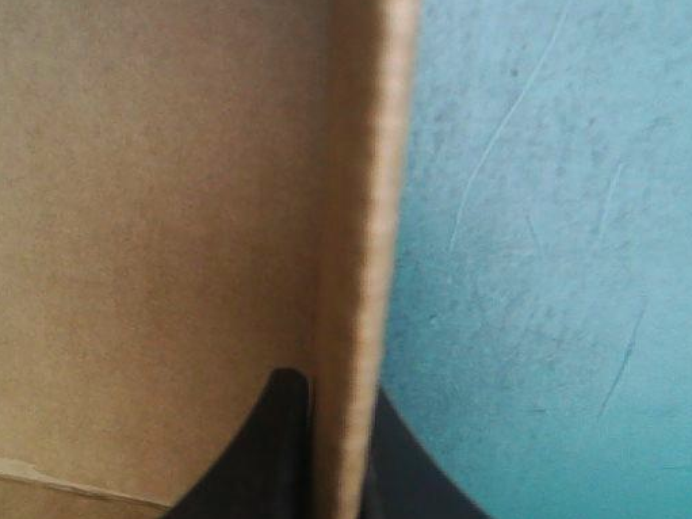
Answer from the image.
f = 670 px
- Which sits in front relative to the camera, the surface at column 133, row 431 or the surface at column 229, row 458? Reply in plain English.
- Between the surface at column 133, row 431 and the surface at column 229, row 458, the one more in the foreground is the surface at column 229, row 458.
